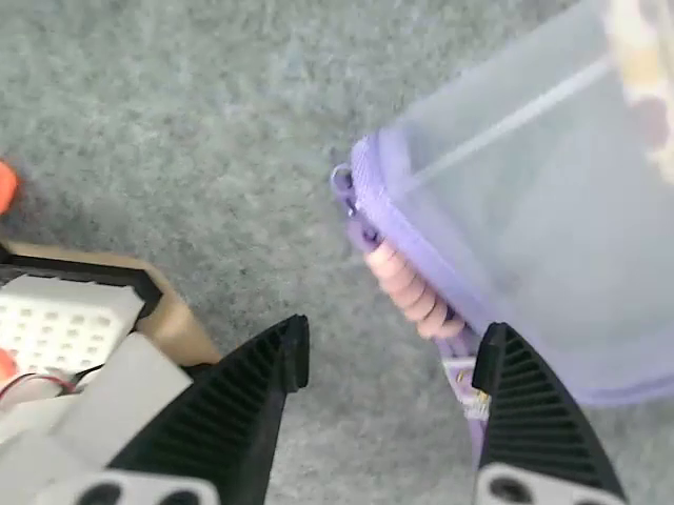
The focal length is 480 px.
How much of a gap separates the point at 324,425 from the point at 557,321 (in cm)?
11.4

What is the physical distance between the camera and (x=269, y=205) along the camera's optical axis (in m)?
0.169

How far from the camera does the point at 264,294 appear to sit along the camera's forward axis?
0.622 ft

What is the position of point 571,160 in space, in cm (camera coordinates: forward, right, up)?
(15.1, 7.6, 2.7)

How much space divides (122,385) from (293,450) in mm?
102

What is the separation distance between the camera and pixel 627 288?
0.172 metres

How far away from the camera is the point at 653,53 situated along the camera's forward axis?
0.439 feet

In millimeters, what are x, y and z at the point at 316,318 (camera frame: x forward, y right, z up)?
(195, -6, -29)

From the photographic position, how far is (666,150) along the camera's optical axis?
0.481 ft

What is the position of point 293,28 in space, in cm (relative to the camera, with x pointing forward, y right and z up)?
(14.0, -1.1, 6.4)

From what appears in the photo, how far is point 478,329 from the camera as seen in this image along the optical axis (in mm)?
182

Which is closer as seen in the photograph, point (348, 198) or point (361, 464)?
point (348, 198)

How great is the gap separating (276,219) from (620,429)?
172 millimetres

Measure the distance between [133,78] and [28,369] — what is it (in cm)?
12.4

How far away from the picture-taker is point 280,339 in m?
0.123

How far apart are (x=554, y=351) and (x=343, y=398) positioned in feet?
0.298

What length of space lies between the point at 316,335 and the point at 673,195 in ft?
0.446

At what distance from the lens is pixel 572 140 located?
14.8cm

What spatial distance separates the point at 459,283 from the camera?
6.77 inches

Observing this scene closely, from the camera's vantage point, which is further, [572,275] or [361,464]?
[361,464]

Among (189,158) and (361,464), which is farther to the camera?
(361,464)
